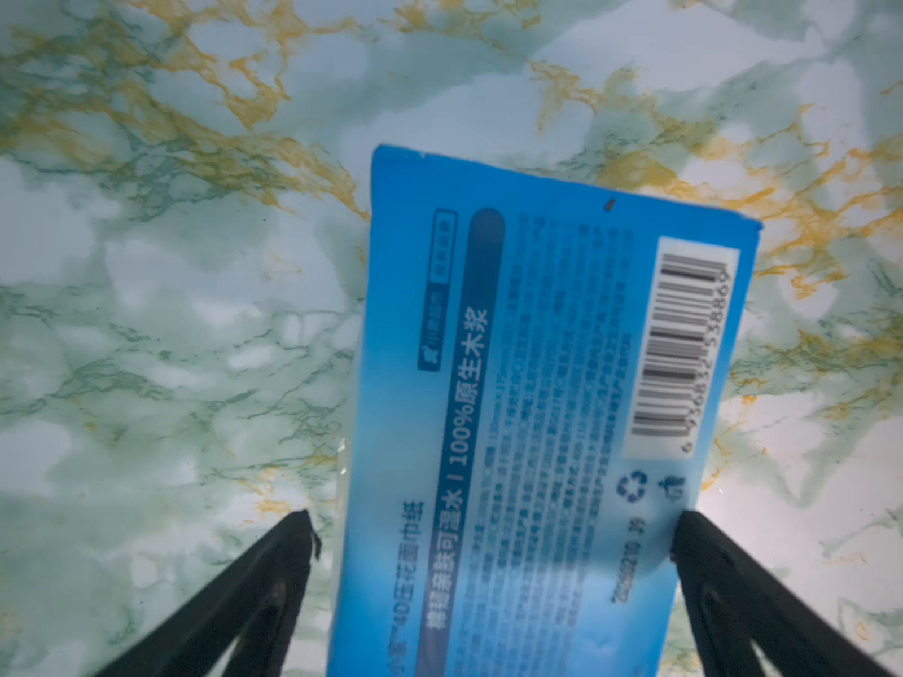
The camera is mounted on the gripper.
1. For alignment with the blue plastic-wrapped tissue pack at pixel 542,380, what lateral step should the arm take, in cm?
right 1.2 cm
